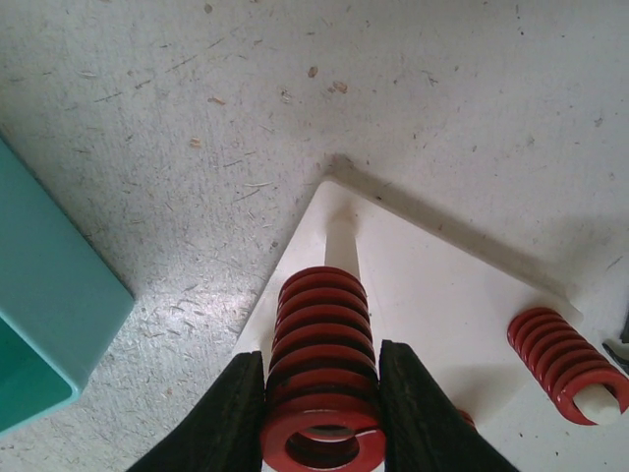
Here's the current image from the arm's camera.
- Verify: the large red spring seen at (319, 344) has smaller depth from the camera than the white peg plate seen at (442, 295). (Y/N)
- Y
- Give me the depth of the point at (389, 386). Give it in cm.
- about 7.8 cm
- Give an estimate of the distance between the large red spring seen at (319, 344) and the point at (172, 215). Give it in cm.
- about 14.4 cm
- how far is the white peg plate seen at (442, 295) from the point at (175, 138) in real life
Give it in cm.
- about 16.2 cm
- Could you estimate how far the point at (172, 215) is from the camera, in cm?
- about 20.9 cm
